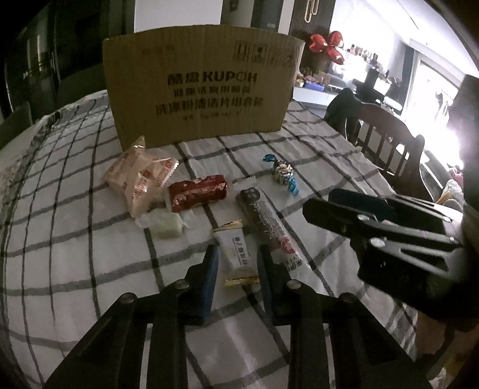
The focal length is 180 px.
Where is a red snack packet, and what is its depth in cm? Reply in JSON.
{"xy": [187, 193], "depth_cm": 15.2}
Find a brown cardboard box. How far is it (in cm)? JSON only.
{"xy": [178, 84], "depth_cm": 15.8}
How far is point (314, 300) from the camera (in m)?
0.063
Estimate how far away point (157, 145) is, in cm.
21.0
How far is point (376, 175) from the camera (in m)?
0.229
